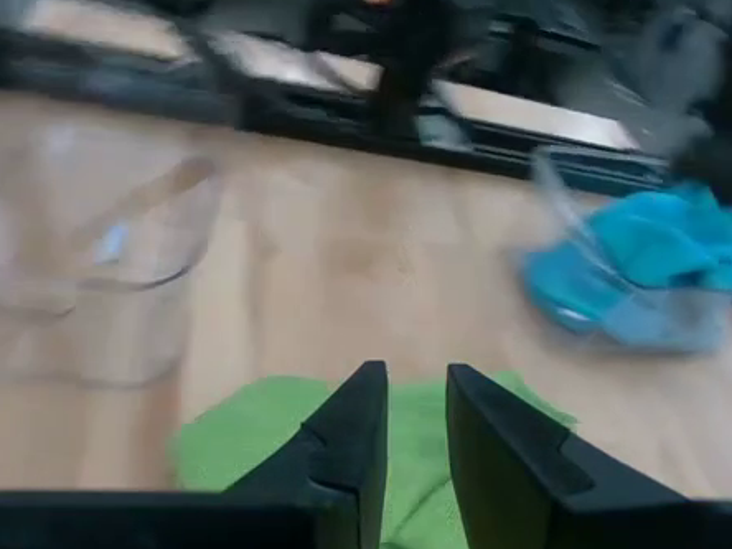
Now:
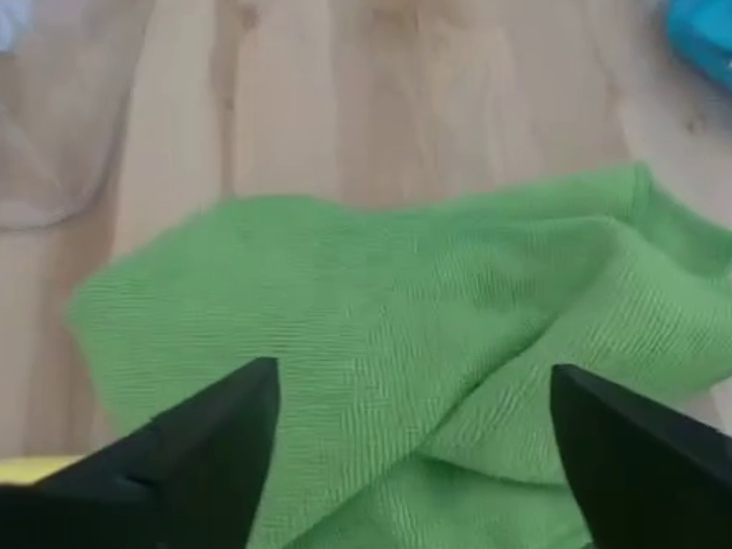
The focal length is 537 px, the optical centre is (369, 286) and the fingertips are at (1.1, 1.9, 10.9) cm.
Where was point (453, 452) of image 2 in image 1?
[409, 541]
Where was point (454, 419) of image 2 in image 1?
[410, 521]
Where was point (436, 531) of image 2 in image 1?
out of view
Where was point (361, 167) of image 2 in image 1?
[344, 361]
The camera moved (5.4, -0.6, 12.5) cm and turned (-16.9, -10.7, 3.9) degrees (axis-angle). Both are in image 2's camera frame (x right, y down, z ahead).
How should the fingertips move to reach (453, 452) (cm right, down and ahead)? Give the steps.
Same point in image 1: (409, 541)
Lens distortion: small
With the camera's turn undone = (409, 541) rotated by (16.9, 10.7, -3.9) degrees = (516, 365)
Shift in y = 365 - 452 = -87 px
Pixels from centre = 365 - 286 = 79 px
Depth = (focal length · move down - pixels from centre · move ahead) / shift = (537 · (-0.6) - 79 · 12.5) / (-87) = (-322.2 - 987.5) / (-87) = -1309.7 / (-87) = 15.1 cm
Right of the camera = (x - centre x) · depth / focal length = (453 - 369) · 15.1 / 537 = 2.4 cm
Down from the camera = (y - centre y) · depth / focal length = (452 - 286) · 15.1 / 537 = 4.7 cm
From the fingertips = (right, down, depth) - fingertips = (2.4, 4.7, 15.1) - (1.1, 1.9, 10.9) = (1.3, 2.8, 4.2) cm
Is that point where the fingertips would close? no
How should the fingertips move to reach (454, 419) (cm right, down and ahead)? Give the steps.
Same point in image 1: (410, 521)
Lens distortion: small
With the camera's turn undone = (410, 521) rotated by (16.9, 10.7, -3.9) degrees = (517, 347)
Shift in y = 347 - 419 = -72 px
Pixels from centre = 347 - 286 = 61 px
Depth = (focal length · move down - pixels from centre · move ahead) / shift = (537 · (-0.6) - 61 · 12.5) / (-72) = (-322.2 - 762.5) / (-72) = -1084.7 / (-72) = 15.1 cm
Right of the camera = (x - centre x) · depth / focal length = (454 - 369) · 15.1 / 537 = 2.4 cm
Down from the camera = (y - centre y) · depth / focal length = (419 - 286) · 15.1 / 537 = 3.7 cm
From the fingertips = (right, down, depth) - fingertips = (2.4, 3.7, 15.1) - (1.1, 1.9, 10.9) = (1.3, 1.8, 4.2) cm
Is that point where the fingertips would close? no
